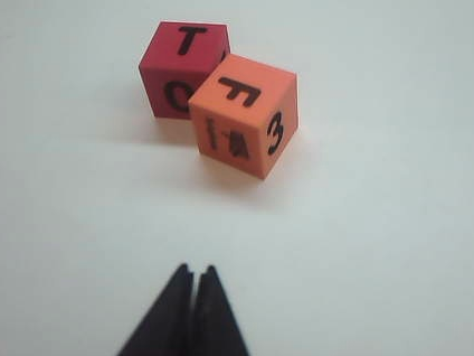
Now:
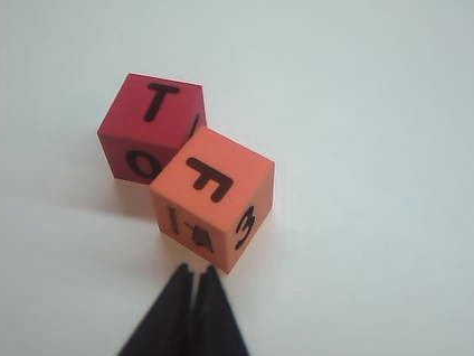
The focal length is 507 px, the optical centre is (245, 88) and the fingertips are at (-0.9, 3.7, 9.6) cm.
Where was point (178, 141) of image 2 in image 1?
[209, 67]
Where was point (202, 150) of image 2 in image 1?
[231, 71]
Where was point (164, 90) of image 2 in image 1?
[194, 30]
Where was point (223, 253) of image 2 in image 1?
[257, 156]
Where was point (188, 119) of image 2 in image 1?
[216, 51]
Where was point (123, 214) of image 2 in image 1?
[164, 143]
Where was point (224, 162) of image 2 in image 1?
[251, 78]
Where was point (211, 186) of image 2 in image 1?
[242, 96]
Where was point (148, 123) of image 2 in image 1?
[181, 56]
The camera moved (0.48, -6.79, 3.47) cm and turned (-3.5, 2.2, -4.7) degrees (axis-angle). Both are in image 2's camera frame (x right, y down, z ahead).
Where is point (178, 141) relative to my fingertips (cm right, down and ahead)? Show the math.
In image 1: (209, 67)
Lens distortion: small
Corrected for the turn = (209, 67) rotated by (3.5, -2.2, 4.7) degrees = (192, 32)
Shift in y = 32 - 141 = -109 px
Pixels from centre = 32 - 88 = -56 px
Depth = (focal length * move down - pixels from centre * move ahead) / shift = (507 * (-6.79) - (-56) * 3.47) / (-109) = (-3442.53 - (-194.32)) / (-109) = -3248.21 / (-109) = 29.8 cm
Right of the camera = (x - centre x) * depth / focal length = (178 - 245) * 29.8 / 507 = -3.9 cm
Down from the camera = (y - centre y) * depth / focal length = (141 - 88) * 29.8 / 507 = 3.1 cm
Offset = (right, down, depth) - fingertips = (-3.9, 3.1, 29.8) - (-0.9, 3.7, 9.6) = (-3.0, -0.6, 20.2) cm
Between the fingers? no
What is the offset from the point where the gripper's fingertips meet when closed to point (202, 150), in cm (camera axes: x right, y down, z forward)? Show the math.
In image 1: (231, 71)
Lens distortion: small
Corrected for the turn = (231, 71) rotated by (3.5, -2.2, 4.7) degrees = (214, 38)
Shift in y = 38 - 150 = -112 px
Pixels from centre = 38 - 88 = -50 px
Depth = (focal length * move down - pixels from centre * move ahead) / shift = (507 * (-6.79) - (-50) * 3.47) / (-112) = (-3442.53 - (-173.5)) / (-112) = -3269.03 / (-112) = 29.2 cm
Right of the camera = (x - centre x) * depth / focal length = (202 - 245) * 29.2 / 507 = -2.5 cm
Down from the camera = (y - centre y) * depth / focal length = (150 - 88) * 29.2 / 507 = 3.6 cm
Offset = (right, down, depth) - fingertips = (-2.5, 3.6, 29.2) - (-0.9, 3.7, 9.6) = (-1.6, -0.1, 19.6) cm
Between the fingers? no
